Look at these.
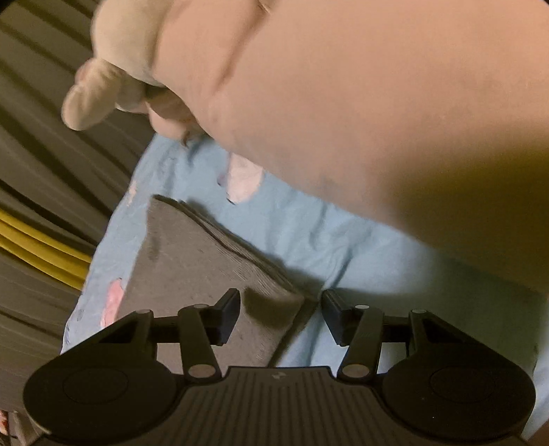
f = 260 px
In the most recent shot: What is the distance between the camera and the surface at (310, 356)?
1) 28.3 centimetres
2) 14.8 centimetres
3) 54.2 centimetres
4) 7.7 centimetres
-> 2) 14.8 centimetres
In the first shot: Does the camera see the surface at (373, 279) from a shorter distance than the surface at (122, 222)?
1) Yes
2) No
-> 1) Yes
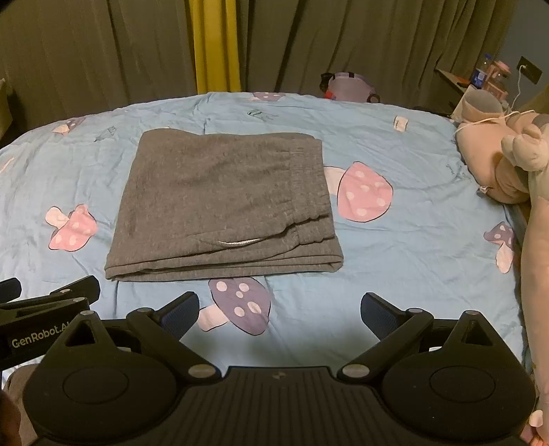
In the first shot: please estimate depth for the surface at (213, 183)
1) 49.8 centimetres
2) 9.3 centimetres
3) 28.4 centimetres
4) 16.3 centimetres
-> 3) 28.4 centimetres
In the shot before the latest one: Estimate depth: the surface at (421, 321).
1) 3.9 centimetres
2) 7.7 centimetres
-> 2) 7.7 centimetres
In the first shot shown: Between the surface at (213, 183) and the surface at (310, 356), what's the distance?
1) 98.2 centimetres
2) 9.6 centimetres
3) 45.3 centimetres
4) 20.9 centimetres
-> 4) 20.9 centimetres
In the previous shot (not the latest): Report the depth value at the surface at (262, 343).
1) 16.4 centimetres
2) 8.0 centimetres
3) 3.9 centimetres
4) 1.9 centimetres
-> 1) 16.4 centimetres
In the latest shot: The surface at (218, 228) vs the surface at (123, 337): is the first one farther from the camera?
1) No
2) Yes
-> 2) Yes
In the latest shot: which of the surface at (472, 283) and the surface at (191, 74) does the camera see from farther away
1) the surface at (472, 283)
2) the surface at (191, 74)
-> 2) the surface at (191, 74)
